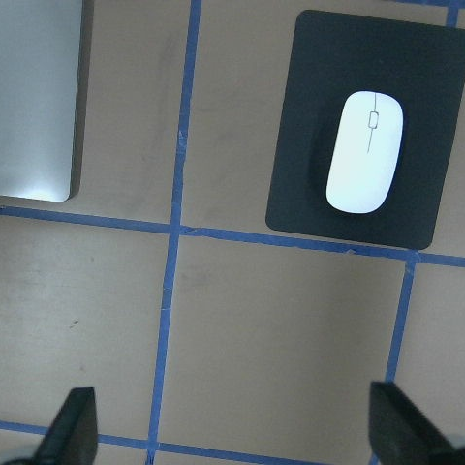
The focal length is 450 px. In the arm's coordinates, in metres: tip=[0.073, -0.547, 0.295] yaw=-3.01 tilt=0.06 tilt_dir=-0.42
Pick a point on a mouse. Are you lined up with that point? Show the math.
Mouse: at (367, 142)
Where the gripper would land: (225, 265)
Gap right in the image ≈ 0.132 m
Gap up in the image ≈ 0.117 m
Image right, in the arm's axes = (cos(yaw), sin(yaw)) = (cos(-3.01), sin(-3.01)) = (-0.991, -0.131)
Image up, in the arm's axes = (-sin(yaw), cos(yaw)) = (0.131, -0.991)
Move = gap right × image right + gap up × image up = 0.132 × (-0.991, -0.131) + 0.117 × (0.131, -0.991) = (-0.115, -0.133) m
Target = tip + move = (0.073, -0.547) + (-0.115, -0.133) = (-0.042, -0.680) m
Length of the move = √((-0.115)² + (-0.133)²) = 0.176 m
Lined up (within 0.02 m)? 0.176 ≥ 0.02, so no
